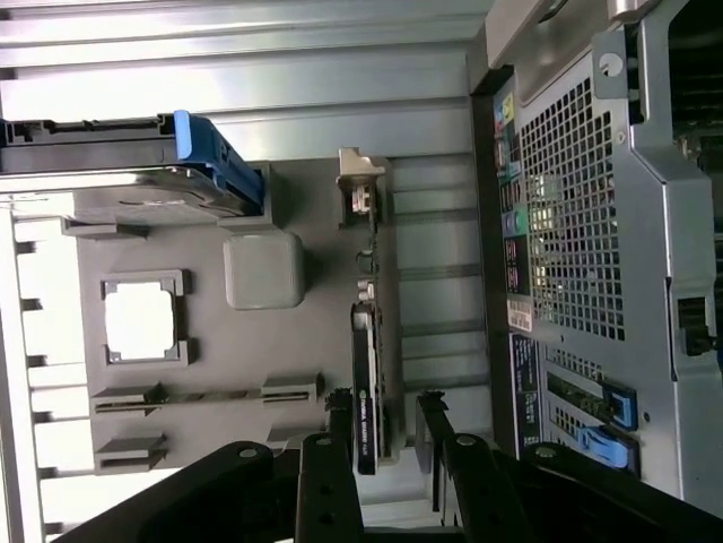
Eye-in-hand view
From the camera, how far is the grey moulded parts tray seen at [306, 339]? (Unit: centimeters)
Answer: approx. 30.8 centimeters
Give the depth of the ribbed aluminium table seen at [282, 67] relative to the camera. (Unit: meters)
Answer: approx. 0.309 meters
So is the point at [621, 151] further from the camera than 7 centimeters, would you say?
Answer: yes
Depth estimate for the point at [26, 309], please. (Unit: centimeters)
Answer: approx. 31.2 centimeters
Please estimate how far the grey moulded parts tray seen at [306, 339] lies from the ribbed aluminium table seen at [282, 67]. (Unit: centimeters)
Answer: approx. 19.1 centimeters
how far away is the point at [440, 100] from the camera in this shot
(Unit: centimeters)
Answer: approx. 31.1 centimeters
